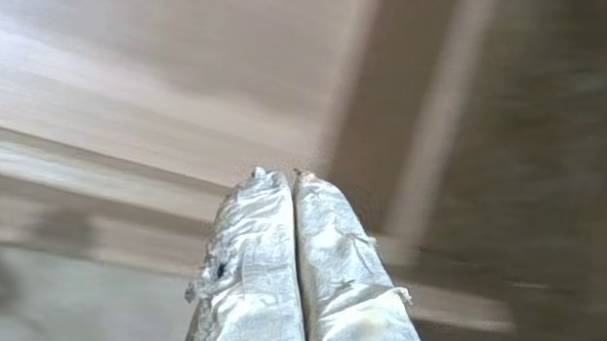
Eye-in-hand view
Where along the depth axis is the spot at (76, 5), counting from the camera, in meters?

0.449 metres.

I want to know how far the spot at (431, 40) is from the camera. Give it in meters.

0.485 metres.

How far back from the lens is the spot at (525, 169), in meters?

0.535 metres.

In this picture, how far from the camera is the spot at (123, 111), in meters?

0.476 metres.

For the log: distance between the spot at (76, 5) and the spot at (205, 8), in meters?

0.099 metres.

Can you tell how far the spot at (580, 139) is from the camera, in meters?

0.503 metres.

